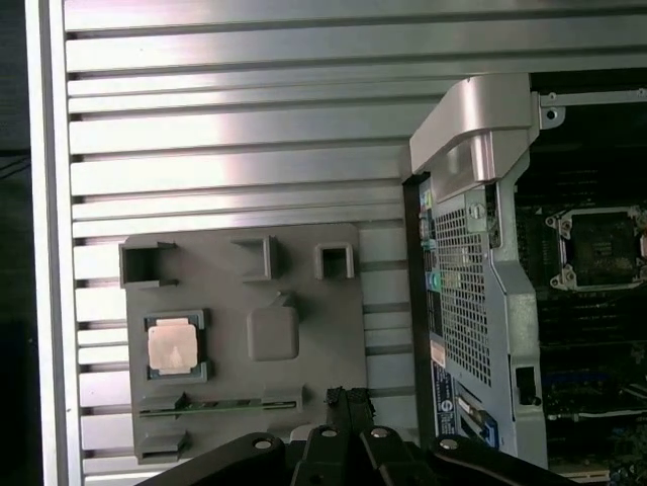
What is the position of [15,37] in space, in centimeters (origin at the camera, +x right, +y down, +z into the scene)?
(-96.0, -65.6, 124.8)

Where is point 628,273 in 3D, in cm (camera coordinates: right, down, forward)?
(28.1, 2.4, 36.3)

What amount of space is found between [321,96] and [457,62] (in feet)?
0.45

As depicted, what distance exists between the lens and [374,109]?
1.266ft

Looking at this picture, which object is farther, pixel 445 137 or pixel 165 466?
pixel 165 466

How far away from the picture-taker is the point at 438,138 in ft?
0.85

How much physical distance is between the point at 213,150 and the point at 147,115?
73mm

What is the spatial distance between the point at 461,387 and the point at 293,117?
0.940 ft

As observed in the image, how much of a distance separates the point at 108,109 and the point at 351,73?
23.6 cm

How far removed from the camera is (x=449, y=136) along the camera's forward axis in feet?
0.78

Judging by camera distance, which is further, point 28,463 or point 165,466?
point 28,463

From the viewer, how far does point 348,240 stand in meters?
0.38

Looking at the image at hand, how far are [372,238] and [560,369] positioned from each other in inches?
8.15

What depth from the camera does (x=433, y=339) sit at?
35.0 centimetres

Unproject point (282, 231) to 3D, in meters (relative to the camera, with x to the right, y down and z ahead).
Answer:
(-0.036, -0.015, 0.377)

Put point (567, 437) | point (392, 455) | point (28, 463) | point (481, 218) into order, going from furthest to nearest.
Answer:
point (28, 463)
point (567, 437)
point (481, 218)
point (392, 455)

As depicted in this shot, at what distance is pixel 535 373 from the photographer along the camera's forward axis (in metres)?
0.21

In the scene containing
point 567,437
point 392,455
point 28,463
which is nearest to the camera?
point 392,455

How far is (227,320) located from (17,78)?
4.481 ft

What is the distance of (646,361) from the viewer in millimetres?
364

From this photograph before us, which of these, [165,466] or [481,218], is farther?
[165,466]

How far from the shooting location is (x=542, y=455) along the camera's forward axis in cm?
20.9

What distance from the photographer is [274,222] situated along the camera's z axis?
38.1cm
